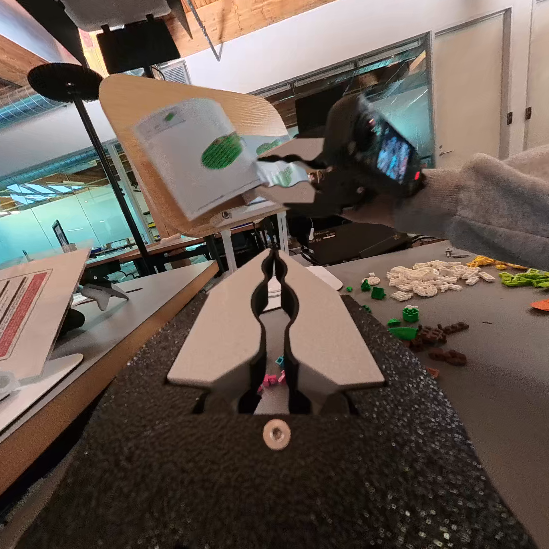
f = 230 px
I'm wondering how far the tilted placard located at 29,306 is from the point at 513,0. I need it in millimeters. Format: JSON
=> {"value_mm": 5488}
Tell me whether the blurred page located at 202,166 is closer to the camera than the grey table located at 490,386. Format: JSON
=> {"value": false}
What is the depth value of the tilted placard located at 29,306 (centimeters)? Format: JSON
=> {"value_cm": 30}
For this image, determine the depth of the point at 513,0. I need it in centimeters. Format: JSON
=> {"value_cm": 290}
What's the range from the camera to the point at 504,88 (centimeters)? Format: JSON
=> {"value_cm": 322}
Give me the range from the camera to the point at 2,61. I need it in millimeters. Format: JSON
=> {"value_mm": 2929}
